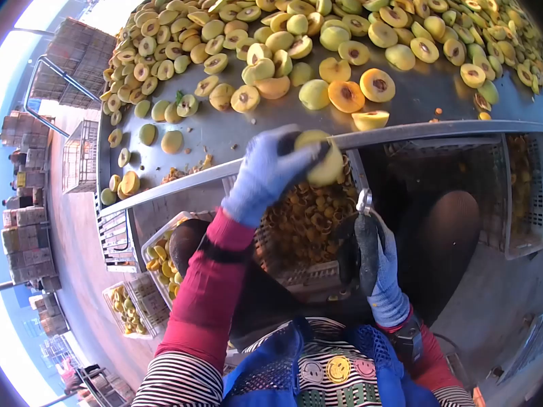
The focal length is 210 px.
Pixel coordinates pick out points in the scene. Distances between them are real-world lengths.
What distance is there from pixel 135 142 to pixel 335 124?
569mm

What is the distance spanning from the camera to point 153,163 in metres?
0.486

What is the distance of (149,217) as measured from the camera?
106.7 centimetres

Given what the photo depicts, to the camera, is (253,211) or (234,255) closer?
(253,211)

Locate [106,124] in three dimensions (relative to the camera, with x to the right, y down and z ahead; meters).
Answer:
(-0.613, -0.297, 0.547)

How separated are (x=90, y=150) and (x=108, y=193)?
0.529 m

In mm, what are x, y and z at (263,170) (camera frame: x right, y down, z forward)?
(-9, -36, 224)

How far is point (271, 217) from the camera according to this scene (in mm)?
703

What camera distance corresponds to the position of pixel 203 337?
221mm

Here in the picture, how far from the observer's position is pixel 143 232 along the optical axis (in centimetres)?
108.7

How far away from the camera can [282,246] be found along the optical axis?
0.725 meters

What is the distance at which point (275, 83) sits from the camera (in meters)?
0.335

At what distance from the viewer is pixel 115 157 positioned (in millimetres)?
572

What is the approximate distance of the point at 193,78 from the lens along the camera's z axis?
453 mm

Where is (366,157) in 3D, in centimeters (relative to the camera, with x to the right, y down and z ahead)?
(29.7, -14.6, 59.3)

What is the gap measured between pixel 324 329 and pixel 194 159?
42.7cm

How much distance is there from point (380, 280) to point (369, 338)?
0.103 metres

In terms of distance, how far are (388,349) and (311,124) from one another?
369mm

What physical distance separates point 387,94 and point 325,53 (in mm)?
186
